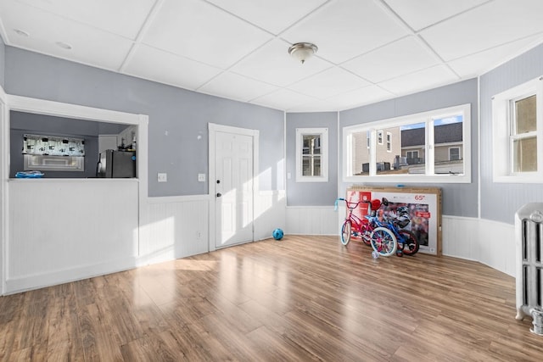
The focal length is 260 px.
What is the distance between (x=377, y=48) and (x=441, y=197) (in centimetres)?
270

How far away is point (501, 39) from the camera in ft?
9.29

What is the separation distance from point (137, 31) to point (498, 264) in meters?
5.24

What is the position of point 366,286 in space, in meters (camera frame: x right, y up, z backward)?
(1.10, -1.23, -3.01)

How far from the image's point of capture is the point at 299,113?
5.81 meters

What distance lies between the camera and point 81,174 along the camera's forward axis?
545 centimetres

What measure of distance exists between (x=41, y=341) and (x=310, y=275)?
8.82 ft

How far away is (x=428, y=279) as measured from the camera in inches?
127

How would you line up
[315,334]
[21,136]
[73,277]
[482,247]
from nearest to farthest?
[315,334]
[73,277]
[482,247]
[21,136]

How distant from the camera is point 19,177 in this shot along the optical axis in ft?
9.98

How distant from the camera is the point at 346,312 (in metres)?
2.44

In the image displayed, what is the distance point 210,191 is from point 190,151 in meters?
0.76

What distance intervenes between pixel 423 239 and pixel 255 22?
409 cm

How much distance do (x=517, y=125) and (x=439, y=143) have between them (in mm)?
996

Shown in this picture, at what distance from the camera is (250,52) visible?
3059mm

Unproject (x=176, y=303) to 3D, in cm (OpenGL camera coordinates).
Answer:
(-97, -124, -264)

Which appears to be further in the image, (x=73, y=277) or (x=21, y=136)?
(x=21, y=136)

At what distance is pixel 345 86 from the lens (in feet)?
13.8

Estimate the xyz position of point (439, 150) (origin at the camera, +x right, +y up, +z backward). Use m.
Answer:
(2.90, 0.53, -4.48)

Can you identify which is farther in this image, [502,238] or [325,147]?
[325,147]

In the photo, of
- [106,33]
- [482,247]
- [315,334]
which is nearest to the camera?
[315,334]

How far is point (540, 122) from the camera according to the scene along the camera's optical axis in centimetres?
300

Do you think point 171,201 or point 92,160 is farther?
point 92,160
